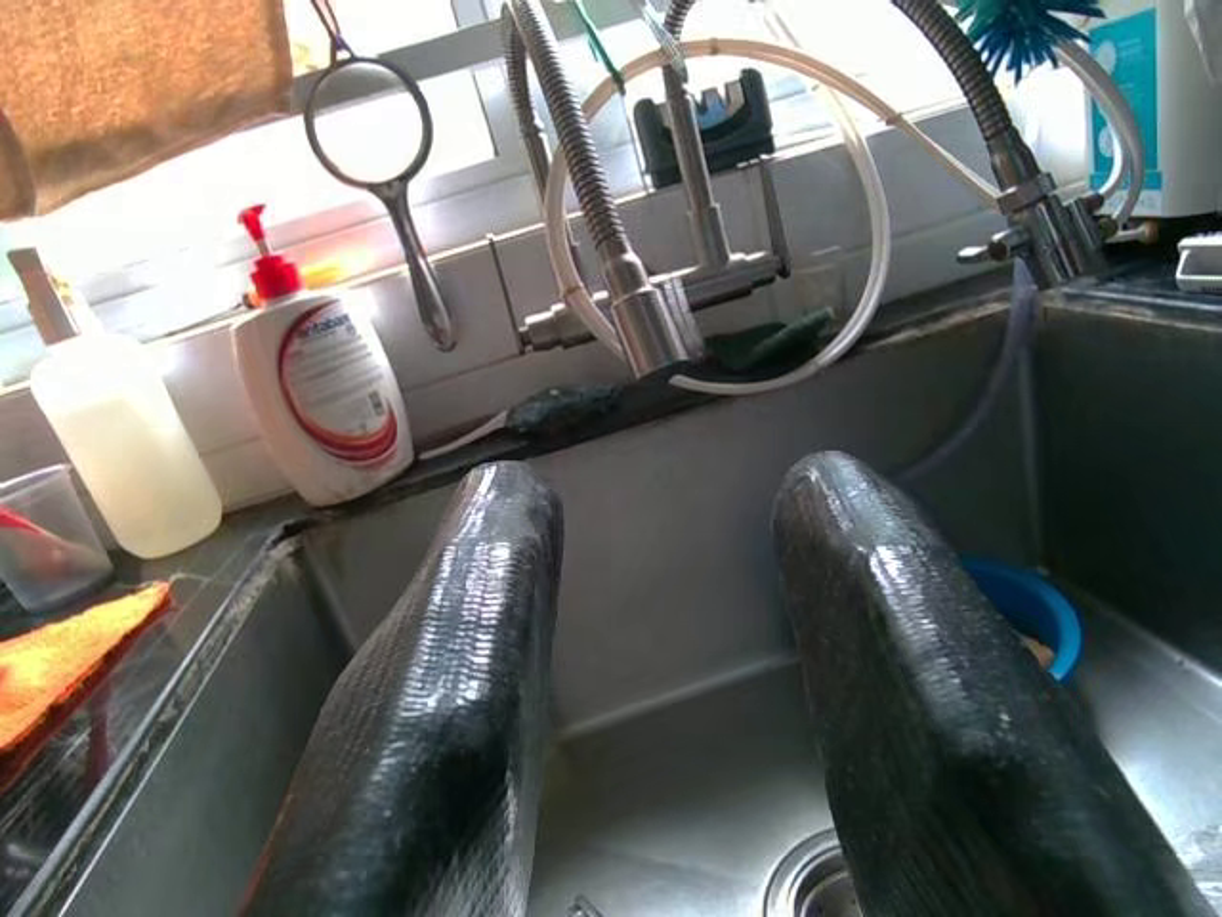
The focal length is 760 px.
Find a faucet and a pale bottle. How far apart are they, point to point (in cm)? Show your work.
Faucet: at (655, 325), depth ≈ 28.6 cm
Pale bottle: at (111, 438), depth ≈ 46.4 cm
Offset across the image ≈ 33.0 cm
Depth offset = 46.4 - 28.6 = 17.8 cm
Distance = sqrt(offset across the image^2 + depth offset^2) = sqrt(33.0^2 + 17.8^2) = 37.5 cm
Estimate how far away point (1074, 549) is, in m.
0.52
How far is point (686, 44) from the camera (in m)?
0.44
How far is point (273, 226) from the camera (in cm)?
55.0
